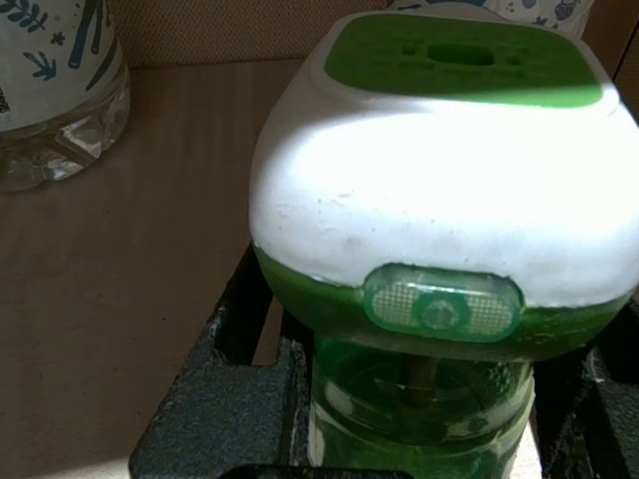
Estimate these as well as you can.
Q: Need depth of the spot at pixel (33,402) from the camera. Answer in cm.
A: Roughly 13.3 cm
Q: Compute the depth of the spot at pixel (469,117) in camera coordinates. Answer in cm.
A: Roughly 6.6 cm
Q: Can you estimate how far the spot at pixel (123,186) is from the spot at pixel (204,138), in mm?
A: Roughly 32 mm
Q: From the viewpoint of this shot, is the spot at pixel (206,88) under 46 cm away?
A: Yes
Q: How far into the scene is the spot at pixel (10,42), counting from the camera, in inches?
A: Roughly 5.6 in
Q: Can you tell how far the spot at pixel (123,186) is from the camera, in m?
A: Roughly 0.181 m
